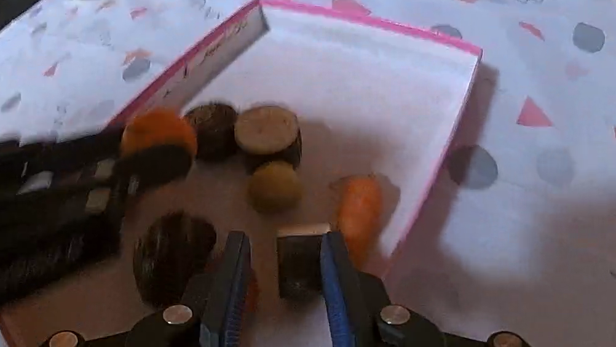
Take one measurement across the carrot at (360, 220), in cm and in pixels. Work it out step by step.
True size ≈ 2.2 cm
Edges: (336, 217), (381, 223)
Size in pixels = √((381 − 336)² + (223 − 217)²) = 45 px
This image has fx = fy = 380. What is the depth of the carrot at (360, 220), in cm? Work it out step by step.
Depth = focal length × true size ÷ size in pixels = 380 × 2.2 ÷ 45 = 18.6 cm
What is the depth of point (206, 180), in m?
0.220
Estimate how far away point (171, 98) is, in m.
0.264
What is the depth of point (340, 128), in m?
0.228
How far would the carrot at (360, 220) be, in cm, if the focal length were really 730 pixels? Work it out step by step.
Depth = focal length × true size ÷ size in pixels = 730 × 2.2 ÷ 45 = 35.7 cm
